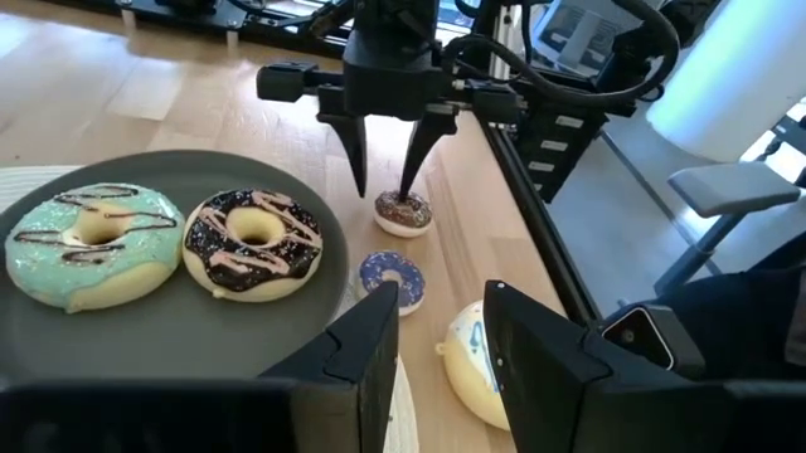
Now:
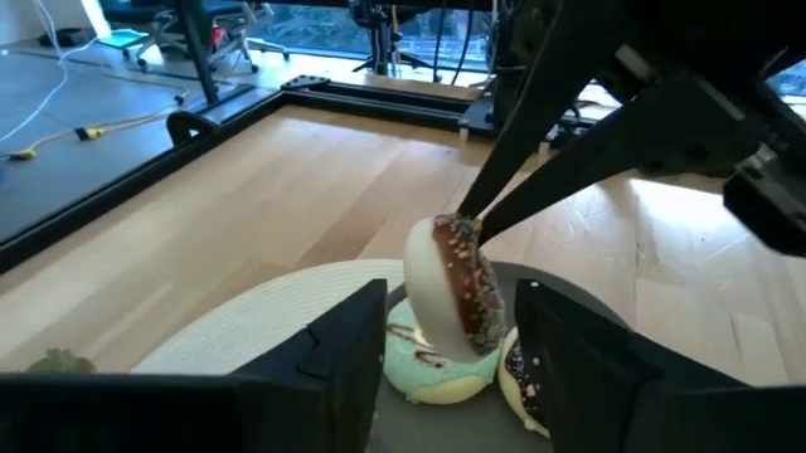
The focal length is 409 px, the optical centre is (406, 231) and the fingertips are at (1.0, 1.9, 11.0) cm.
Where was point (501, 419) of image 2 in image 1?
[197, 301]
